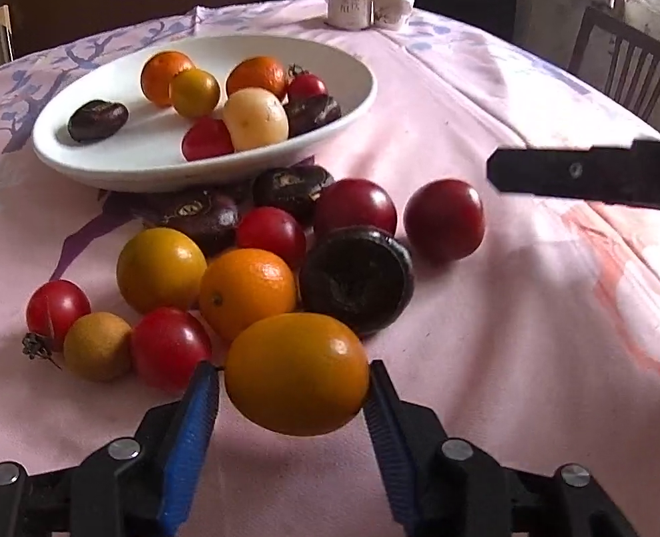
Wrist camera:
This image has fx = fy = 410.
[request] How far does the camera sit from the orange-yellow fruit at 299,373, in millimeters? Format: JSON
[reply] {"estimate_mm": 101}
